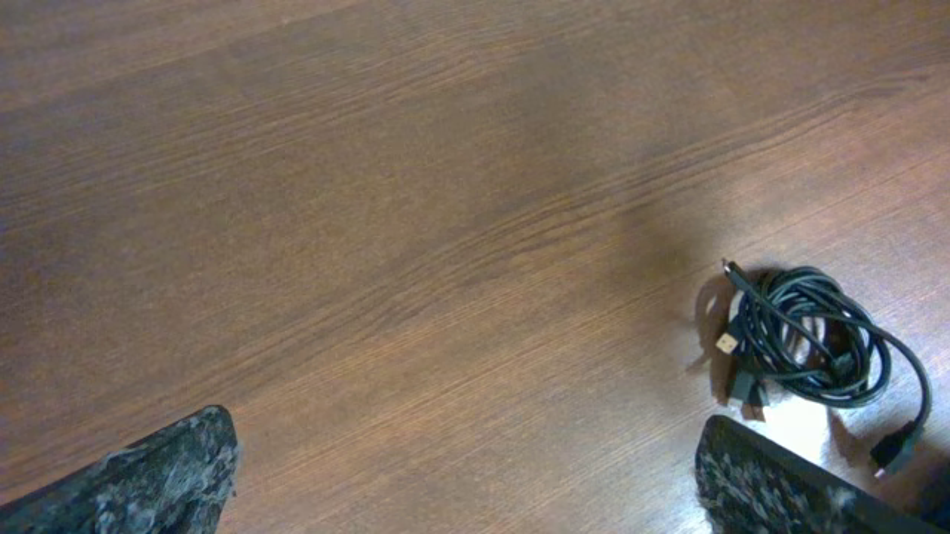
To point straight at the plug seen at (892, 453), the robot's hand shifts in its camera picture down.
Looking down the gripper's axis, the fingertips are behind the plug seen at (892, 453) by 20.1 centimetres.
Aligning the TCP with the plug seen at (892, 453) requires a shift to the right.
